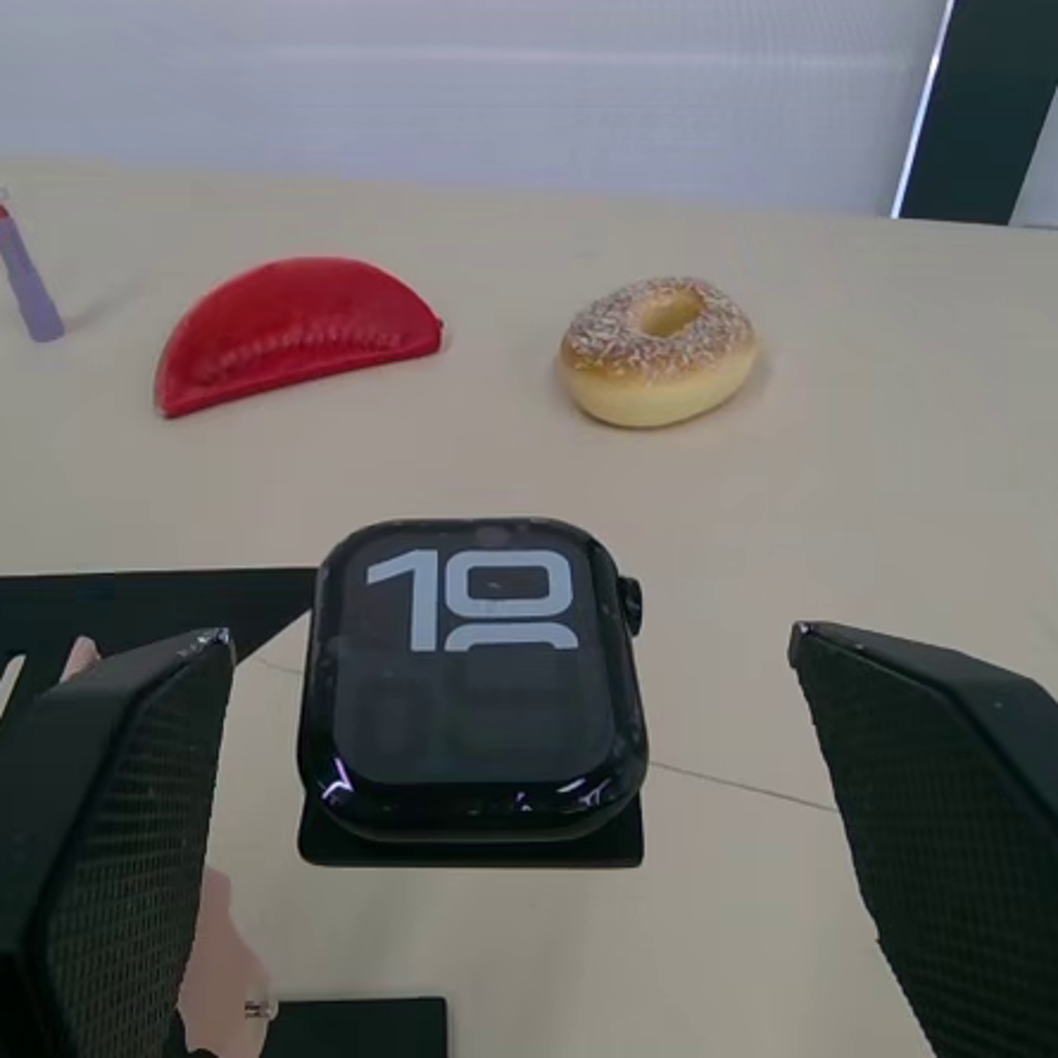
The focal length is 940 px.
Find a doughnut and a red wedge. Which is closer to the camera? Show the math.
Doughnut: pixel (657, 350), depth ≈ 40.1 cm
Red wedge: pixel (288, 326), depth ≈ 46.0 cm
Comparison: 40.1 < 46.0
Closer: doughnut
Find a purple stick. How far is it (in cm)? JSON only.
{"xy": [22, 265], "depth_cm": 49.9}
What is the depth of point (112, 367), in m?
0.501
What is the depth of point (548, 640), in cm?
10.0
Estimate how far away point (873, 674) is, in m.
0.089
